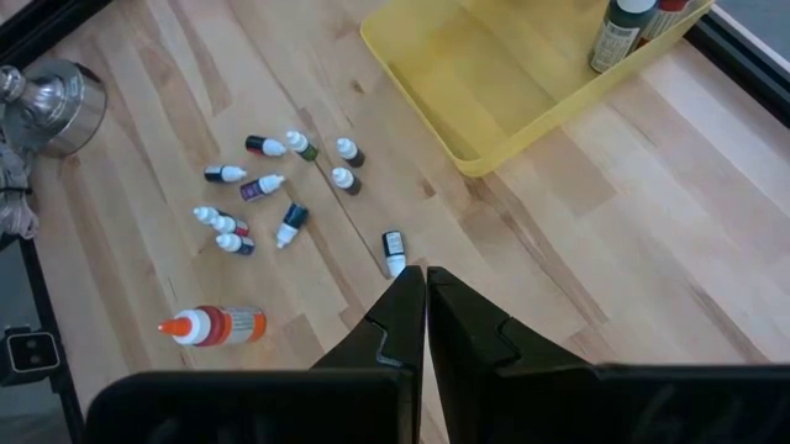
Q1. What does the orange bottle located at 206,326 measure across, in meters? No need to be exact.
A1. 0.03

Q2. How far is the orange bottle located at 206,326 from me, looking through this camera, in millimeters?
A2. 327

